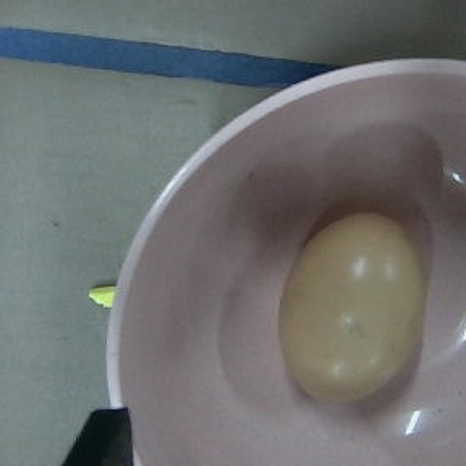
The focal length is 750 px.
> In the robot's view, is the egg narrower than 80 mm?
Yes.
> Which side of the image should the egg move toward to become horizontally centred?
left
